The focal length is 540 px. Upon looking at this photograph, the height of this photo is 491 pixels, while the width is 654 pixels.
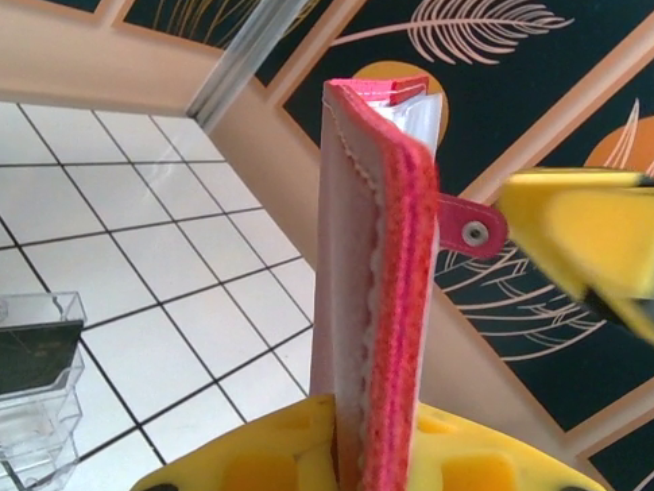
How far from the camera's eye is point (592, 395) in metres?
0.715

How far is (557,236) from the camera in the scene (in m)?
0.173

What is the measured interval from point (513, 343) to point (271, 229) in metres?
0.391

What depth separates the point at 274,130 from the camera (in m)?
0.891

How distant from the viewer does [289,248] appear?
0.810m

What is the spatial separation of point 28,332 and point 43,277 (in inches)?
6.77

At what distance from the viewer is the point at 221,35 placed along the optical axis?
83.1cm

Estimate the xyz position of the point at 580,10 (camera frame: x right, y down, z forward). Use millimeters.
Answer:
(323, -299, 653)

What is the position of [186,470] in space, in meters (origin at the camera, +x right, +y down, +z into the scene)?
(-0.018, 0.029, 0.070)

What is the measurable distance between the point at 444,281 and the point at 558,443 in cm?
27.8

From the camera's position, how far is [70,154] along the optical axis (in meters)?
0.626

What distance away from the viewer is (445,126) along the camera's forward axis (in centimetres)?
76.0

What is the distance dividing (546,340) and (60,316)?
619mm

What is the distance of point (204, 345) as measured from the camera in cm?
56.7

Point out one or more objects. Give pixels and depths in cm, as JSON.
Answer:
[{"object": "dark card", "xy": [3, 366], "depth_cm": 33.9}]

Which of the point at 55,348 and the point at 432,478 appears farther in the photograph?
the point at 55,348

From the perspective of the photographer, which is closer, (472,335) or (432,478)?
(432,478)

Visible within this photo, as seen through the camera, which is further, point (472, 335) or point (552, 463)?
point (472, 335)
